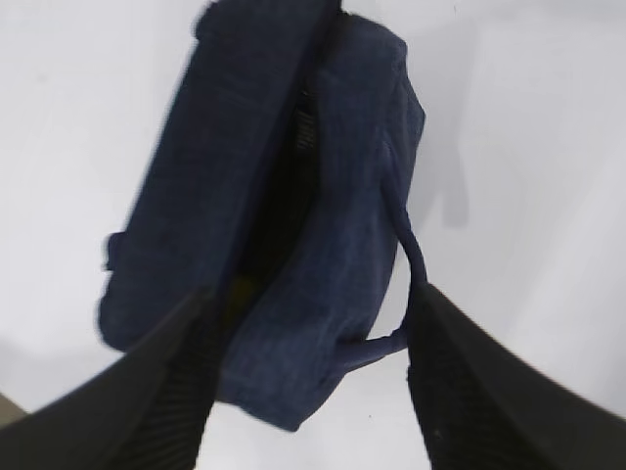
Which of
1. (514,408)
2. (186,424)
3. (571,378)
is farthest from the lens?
(571,378)

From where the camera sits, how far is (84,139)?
1.503 ft

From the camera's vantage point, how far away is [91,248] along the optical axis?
1.474 ft

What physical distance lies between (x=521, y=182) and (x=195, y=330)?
362 mm

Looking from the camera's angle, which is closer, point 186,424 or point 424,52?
point 186,424

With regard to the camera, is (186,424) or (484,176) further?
(484,176)

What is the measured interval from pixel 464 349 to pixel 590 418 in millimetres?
23

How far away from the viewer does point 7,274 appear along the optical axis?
0.46m

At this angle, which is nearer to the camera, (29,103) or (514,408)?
(514,408)

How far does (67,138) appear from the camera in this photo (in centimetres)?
46.1

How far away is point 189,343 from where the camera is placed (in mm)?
94

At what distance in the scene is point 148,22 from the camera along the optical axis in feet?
1.51

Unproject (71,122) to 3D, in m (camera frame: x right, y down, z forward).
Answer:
(-0.232, -0.090, 0.461)

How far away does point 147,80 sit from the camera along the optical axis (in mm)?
454

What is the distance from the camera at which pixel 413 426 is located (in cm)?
39.2

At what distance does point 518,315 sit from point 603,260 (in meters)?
0.08

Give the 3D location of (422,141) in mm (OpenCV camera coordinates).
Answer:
(92, -65, 413)

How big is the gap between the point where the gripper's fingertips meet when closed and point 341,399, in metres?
0.31

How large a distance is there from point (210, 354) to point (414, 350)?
47mm

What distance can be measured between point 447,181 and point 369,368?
170mm

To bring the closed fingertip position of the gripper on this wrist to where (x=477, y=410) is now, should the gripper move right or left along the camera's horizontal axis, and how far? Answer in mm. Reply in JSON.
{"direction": "right", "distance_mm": 27}

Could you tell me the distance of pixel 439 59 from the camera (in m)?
0.42

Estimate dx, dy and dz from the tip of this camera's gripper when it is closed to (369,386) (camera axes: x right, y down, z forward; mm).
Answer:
(46, 115, 279)

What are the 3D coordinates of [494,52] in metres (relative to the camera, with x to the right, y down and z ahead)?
(0.152, -0.139, 0.409)

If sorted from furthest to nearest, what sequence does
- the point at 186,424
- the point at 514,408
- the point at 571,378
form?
the point at 571,378 > the point at 186,424 > the point at 514,408

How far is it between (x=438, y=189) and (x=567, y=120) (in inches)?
4.59

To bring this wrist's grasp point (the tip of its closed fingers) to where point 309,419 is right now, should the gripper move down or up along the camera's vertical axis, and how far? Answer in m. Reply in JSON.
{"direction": "down", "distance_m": 0.144}
